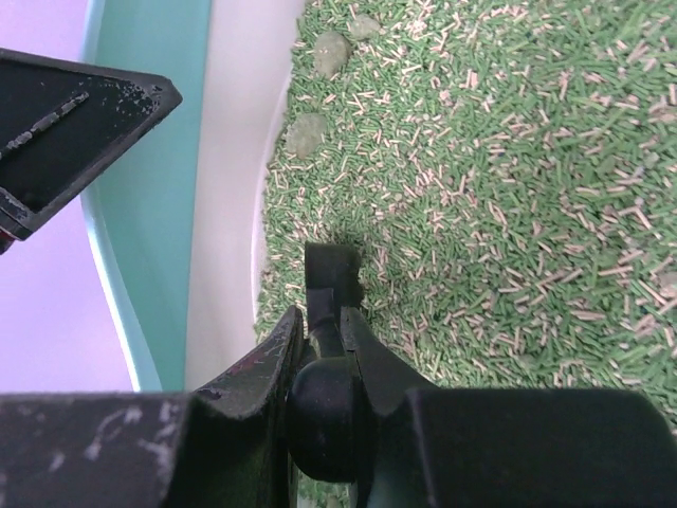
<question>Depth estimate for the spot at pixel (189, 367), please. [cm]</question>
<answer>about 25.8 centimeters</answer>
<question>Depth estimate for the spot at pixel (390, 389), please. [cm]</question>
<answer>about 7.6 centimeters</answer>
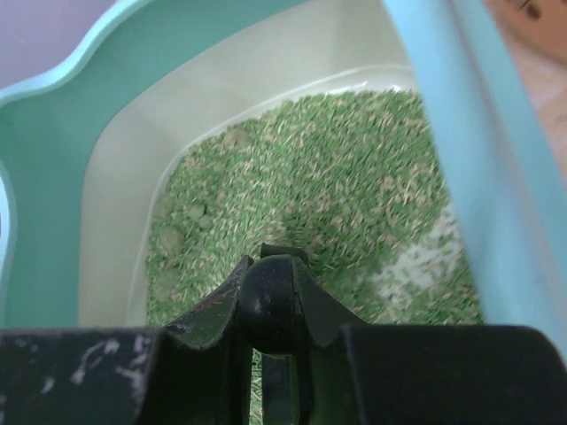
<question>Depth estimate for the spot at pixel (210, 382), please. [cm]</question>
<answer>about 5.2 centimeters</answer>
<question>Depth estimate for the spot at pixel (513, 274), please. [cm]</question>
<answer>about 8.7 centimeters</answer>
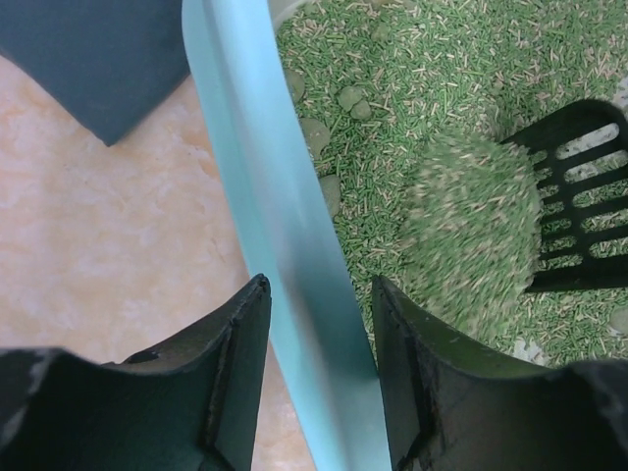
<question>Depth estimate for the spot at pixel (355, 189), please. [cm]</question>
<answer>about 25.0 centimeters</answer>
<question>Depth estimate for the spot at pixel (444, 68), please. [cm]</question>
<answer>about 25.7 centimeters</answer>
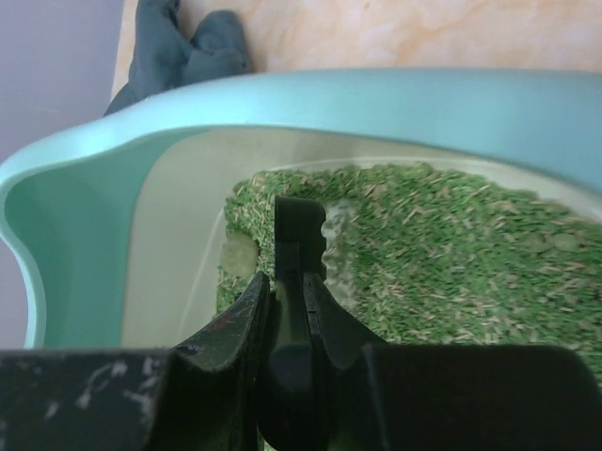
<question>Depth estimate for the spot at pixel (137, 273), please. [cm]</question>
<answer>about 25.8 centimeters</answer>
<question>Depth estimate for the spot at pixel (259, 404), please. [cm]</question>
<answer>about 7.8 centimeters</answer>
